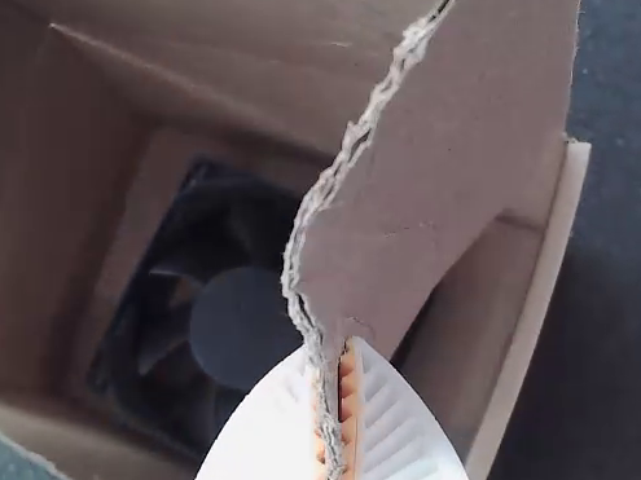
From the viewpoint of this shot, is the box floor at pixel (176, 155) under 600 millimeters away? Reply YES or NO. YES
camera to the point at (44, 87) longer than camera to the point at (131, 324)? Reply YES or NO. NO
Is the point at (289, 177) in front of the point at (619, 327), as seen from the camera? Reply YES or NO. NO
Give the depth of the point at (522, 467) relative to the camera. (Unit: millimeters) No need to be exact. 232 millimeters
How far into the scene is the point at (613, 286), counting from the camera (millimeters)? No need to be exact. 236 millimeters
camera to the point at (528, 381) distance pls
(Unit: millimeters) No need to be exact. 238 millimeters
